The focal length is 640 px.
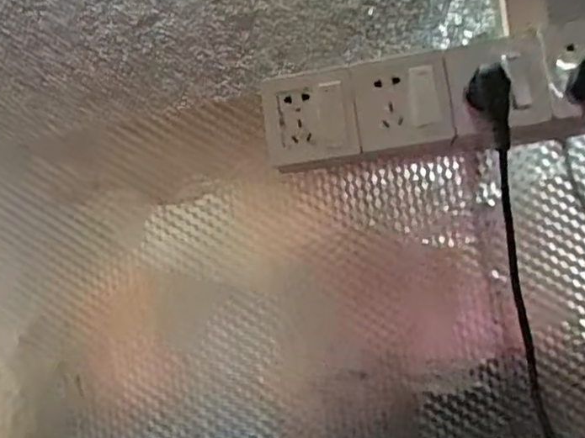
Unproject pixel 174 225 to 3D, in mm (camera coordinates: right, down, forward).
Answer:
(-127, 7, 690)

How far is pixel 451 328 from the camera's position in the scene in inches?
25.01

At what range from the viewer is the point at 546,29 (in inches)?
24.76

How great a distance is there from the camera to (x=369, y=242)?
2.157ft

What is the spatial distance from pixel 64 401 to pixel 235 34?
44.2 centimetres

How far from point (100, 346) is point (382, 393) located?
304mm

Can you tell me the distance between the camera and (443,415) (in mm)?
626

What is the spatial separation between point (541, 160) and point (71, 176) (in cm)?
49.5

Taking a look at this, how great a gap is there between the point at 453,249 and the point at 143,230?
328mm

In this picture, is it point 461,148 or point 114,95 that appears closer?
point 461,148

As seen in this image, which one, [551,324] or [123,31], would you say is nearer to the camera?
[551,324]

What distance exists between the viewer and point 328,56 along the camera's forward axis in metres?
0.686

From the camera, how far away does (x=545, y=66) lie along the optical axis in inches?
24.10

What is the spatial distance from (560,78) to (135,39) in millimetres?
446

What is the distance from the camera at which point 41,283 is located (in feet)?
2.334

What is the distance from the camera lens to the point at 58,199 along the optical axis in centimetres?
71.5

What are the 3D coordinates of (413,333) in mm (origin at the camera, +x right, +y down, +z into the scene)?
(121, 114, 644)

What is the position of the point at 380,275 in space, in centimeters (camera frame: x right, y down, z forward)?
(8.9, 5.7, 65.7)

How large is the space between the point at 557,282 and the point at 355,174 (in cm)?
22.2

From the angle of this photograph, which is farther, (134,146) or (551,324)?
(134,146)

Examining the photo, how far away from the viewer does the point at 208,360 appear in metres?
0.670
